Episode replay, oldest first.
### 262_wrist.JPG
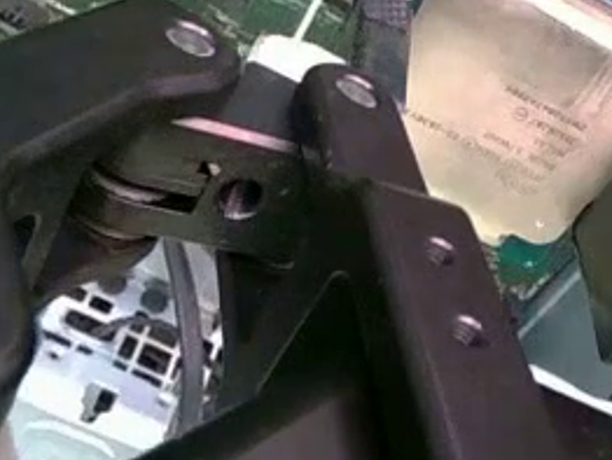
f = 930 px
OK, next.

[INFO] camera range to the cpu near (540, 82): 14.0 cm
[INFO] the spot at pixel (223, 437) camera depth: 6.9 cm
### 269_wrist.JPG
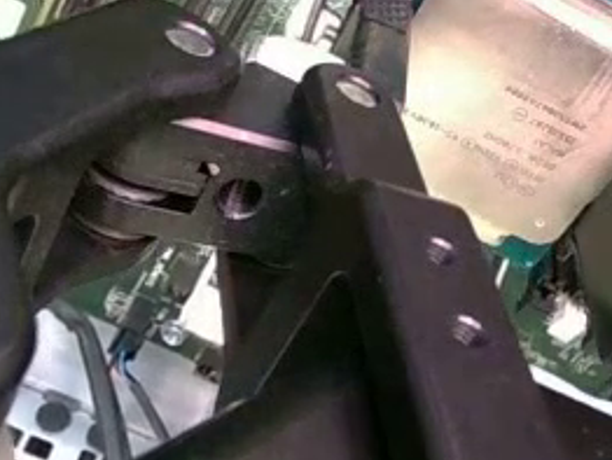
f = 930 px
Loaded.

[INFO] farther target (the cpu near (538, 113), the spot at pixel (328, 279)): The cpu near (538, 113)
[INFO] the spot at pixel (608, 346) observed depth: 13.3 cm
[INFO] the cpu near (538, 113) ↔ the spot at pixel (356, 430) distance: 8.5 cm
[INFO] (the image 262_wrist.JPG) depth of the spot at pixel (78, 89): 9.1 cm
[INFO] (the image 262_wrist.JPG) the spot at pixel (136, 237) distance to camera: 10.8 cm
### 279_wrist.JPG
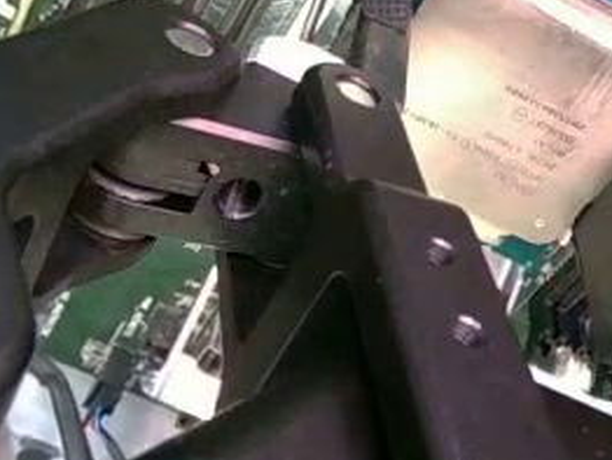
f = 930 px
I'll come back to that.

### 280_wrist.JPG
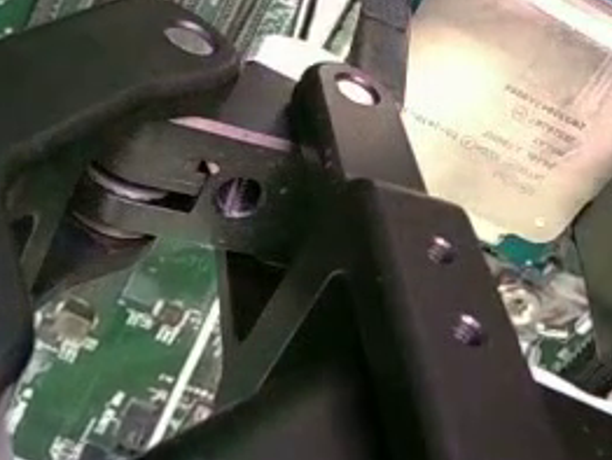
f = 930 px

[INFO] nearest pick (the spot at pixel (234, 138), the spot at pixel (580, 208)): The spot at pixel (234, 138)
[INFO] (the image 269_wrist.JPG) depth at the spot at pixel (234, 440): 6.8 cm
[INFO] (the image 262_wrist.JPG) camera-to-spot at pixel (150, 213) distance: 10.5 cm
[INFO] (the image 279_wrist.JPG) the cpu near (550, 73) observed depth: 13.9 cm
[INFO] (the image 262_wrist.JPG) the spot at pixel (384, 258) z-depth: 8.2 cm
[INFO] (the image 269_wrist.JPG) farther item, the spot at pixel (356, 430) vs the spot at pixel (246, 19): The spot at pixel (246, 19)
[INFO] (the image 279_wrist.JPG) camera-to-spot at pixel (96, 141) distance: 9.2 cm
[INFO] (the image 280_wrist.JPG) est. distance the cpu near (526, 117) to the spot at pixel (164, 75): 6.7 cm
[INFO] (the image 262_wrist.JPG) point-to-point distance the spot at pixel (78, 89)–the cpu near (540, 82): 7.6 cm
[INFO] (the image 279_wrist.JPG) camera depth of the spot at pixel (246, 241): 11.0 cm
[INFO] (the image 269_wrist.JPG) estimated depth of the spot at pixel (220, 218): 10.7 cm
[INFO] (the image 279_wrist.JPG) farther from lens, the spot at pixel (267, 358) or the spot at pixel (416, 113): The spot at pixel (416, 113)
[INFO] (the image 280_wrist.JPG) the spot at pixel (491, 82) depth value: 14.2 cm
